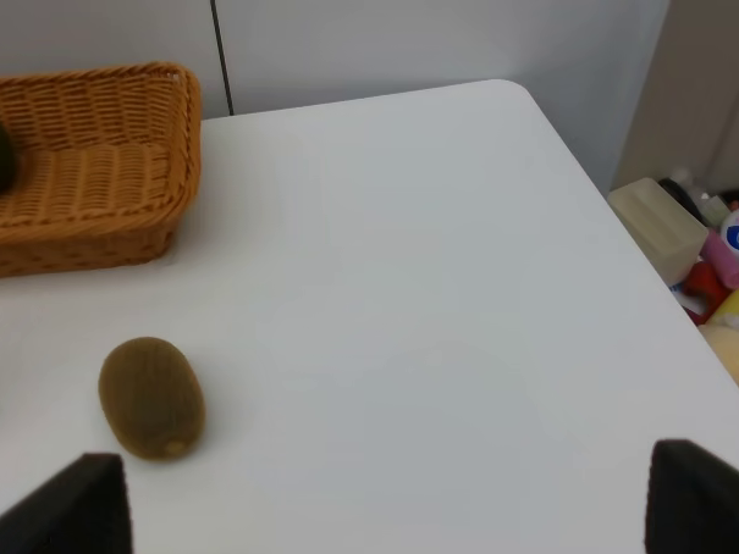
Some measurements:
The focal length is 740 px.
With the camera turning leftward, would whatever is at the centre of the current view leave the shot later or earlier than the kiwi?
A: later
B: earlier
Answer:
B: earlier
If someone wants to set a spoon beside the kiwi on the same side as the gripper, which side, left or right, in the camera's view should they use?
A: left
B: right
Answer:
B: right
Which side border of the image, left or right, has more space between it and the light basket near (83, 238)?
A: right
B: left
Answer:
A: right
